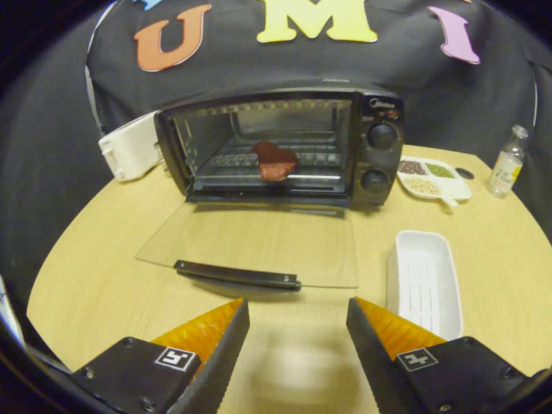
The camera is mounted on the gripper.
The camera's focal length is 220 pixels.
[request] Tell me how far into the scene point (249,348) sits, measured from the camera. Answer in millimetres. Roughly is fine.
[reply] About 168 millimeters from the camera.
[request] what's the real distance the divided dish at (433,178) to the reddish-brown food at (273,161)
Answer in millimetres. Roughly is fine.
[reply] Roughly 313 millimeters in a straight line.
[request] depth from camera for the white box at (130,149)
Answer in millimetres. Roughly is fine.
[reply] Roughly 458 millimeters from the viewpoint.
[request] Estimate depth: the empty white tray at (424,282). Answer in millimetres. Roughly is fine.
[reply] It's about 190 millimeters away.
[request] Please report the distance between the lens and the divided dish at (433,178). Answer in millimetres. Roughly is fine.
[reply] 351 millimeters, roughly.
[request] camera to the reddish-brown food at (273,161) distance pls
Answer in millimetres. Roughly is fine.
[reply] Close to 337 millimeters.
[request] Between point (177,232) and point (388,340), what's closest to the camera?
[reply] Point (388,340) is closest.
